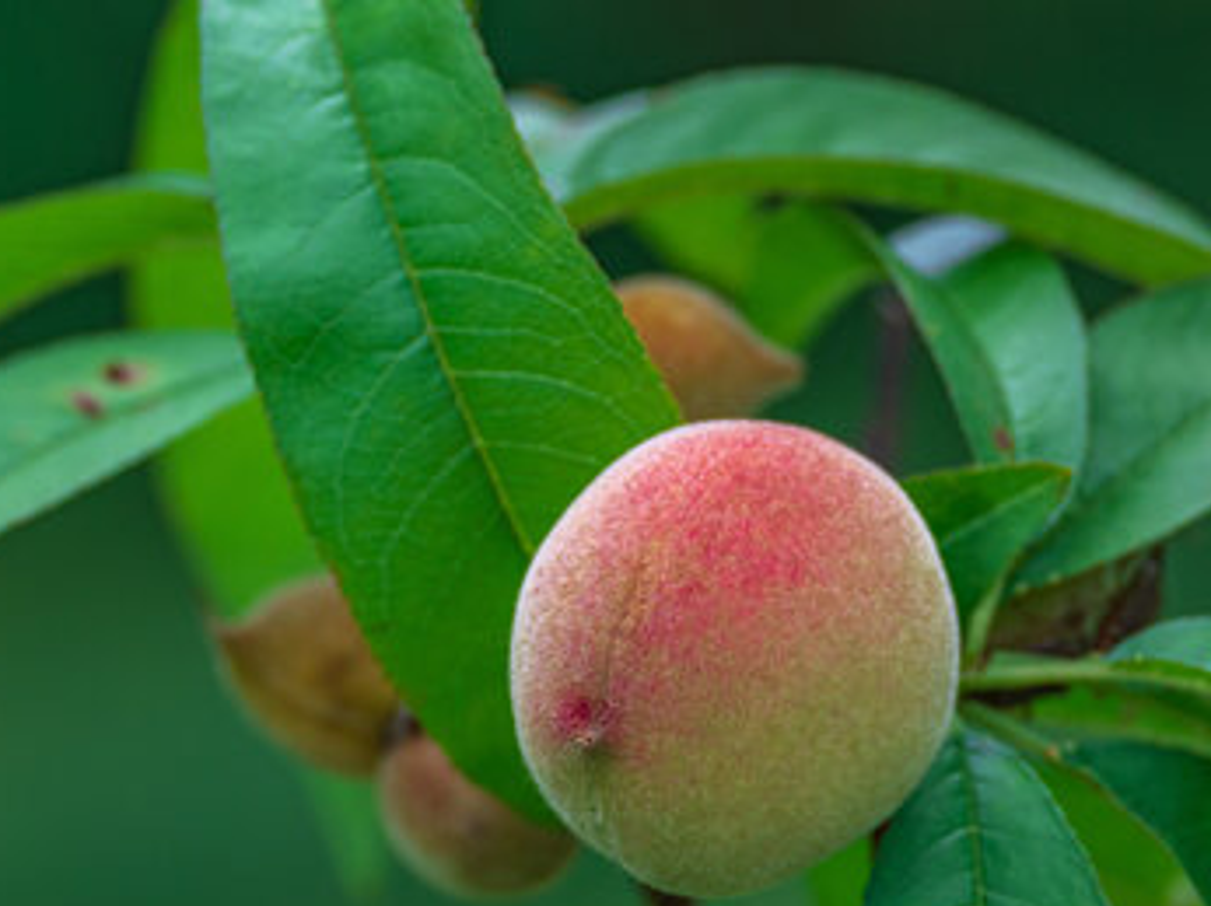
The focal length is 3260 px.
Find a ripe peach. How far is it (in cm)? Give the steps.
Position in the image: (733, 655)
Opposite edges: (635, 872), (827, 439)
Span in the image = √((827 - 635)² + (872 - 439)²) = 474 px
Real span ≈ 4.8 cm
Depth = focal length · real span / span in the image = 3260 · 4.8 / 474 = 33.0 cm
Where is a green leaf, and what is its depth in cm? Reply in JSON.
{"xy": [887, 162], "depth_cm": 41.1}
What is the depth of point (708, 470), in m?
0.330
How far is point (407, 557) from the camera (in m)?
0.350
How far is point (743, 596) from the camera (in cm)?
32.5
